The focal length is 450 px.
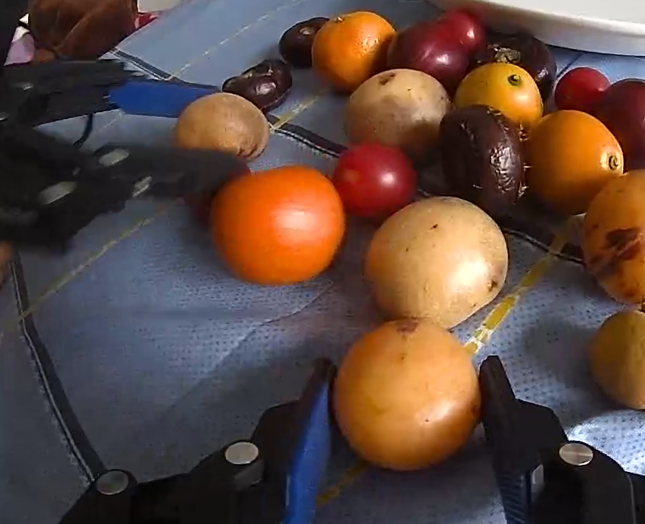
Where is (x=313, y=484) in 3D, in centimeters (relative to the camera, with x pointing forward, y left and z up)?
(8.4, 0.4, -4.5)

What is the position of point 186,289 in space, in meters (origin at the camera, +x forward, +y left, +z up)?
(0.172, 0.054, -0.011)

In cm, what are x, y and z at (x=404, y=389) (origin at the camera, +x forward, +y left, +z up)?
(9.7, -1.8, -2.9)

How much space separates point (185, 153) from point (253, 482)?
0.378 ft

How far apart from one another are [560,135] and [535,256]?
0.043 metres

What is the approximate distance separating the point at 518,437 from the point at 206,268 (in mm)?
136

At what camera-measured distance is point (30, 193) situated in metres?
0.114

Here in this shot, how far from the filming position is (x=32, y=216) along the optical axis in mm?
117

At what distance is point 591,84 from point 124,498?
212mm

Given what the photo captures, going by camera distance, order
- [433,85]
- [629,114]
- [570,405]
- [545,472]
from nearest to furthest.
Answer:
[545,472] < [570,405] < [629,114] < [433,85]

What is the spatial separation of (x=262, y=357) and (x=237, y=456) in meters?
0.063

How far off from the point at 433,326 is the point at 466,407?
23 millimetres

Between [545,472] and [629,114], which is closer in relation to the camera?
[545,472]

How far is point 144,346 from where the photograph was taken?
0.157 metres

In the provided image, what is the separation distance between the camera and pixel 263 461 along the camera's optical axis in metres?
0.079

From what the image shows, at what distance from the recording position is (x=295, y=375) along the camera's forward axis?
0.136 meters

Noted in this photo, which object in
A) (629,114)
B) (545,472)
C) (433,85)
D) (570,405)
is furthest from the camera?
(433,85)

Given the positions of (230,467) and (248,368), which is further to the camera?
(248,368)

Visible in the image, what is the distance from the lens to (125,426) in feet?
0.444

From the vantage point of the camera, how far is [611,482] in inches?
2.29

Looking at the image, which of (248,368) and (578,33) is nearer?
(248,368)

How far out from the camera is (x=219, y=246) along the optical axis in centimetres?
14.7

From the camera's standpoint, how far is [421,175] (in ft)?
0.579
